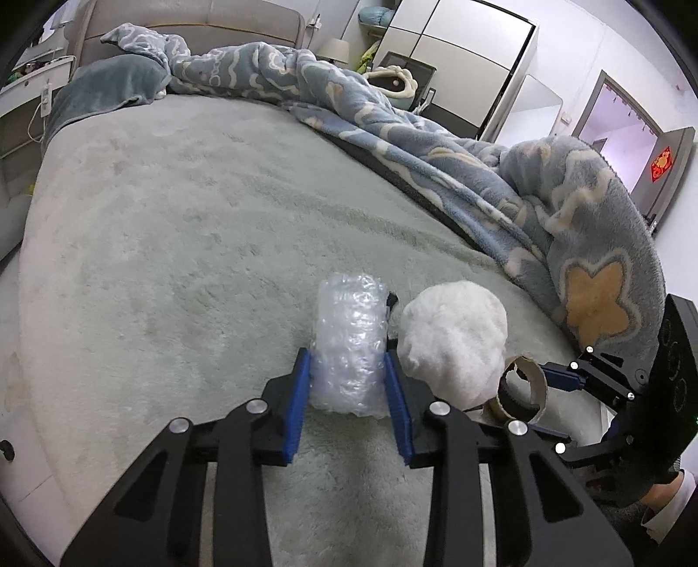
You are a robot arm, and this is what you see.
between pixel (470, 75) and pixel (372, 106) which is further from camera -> Pixel (470, 75).
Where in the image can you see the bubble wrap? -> (351, 345)
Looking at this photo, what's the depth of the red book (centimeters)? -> I can't spot any red book.
